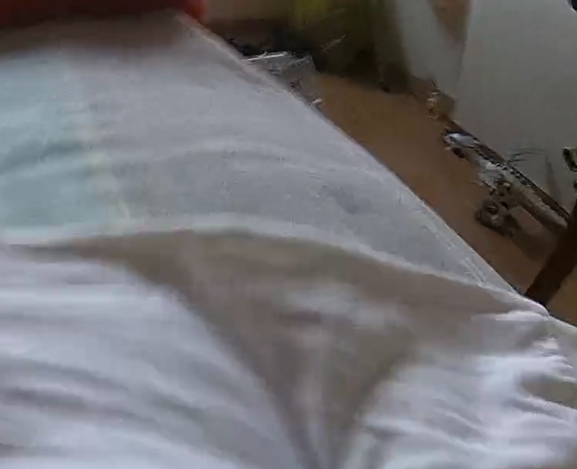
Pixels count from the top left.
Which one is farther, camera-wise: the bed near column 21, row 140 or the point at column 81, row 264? The bed near column 21, row 140
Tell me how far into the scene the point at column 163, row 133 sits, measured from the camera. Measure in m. 0.296 m
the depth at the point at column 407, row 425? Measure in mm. 163 mm
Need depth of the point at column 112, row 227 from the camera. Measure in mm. 216 mm
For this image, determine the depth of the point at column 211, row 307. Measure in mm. 180 mm
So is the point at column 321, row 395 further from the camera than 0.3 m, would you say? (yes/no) No
